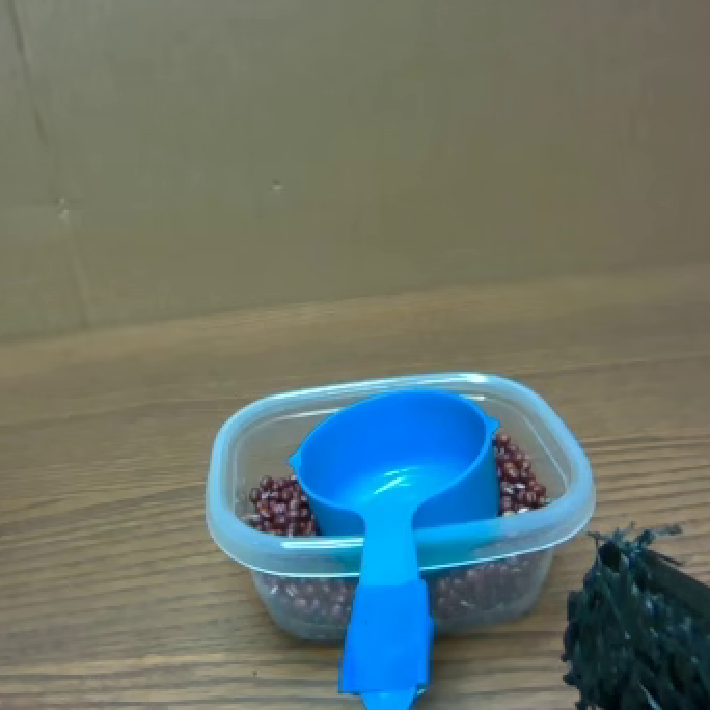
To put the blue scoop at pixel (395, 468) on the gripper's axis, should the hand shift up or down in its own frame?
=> It's down.
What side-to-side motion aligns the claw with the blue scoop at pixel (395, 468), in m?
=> About 0.065 m right, I think.
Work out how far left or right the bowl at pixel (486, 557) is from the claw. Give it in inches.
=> Close to 3.2 in right.
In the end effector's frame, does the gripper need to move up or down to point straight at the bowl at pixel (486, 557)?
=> It's down in the gripper's frame.
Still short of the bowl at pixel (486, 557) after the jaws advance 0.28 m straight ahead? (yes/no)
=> No.
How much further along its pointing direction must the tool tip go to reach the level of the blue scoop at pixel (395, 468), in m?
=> 0.206 m forward.
